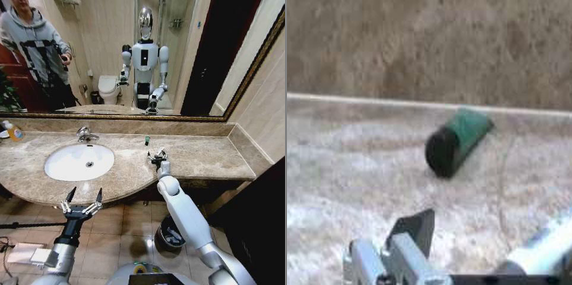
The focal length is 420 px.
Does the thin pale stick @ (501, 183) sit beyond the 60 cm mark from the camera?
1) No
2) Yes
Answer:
1
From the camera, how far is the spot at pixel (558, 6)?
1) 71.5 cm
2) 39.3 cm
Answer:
2
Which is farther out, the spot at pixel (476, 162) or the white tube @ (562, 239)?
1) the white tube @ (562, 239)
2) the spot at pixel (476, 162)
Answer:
2
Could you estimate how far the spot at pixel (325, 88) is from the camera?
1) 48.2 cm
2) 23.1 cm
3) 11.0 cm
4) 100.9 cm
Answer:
1
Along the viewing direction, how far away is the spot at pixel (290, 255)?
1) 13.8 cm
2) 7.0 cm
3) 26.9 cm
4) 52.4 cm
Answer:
3
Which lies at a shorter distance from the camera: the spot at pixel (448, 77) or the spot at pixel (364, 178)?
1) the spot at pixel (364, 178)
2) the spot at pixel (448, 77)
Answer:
1
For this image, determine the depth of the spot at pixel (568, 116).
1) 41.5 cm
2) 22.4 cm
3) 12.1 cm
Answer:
1
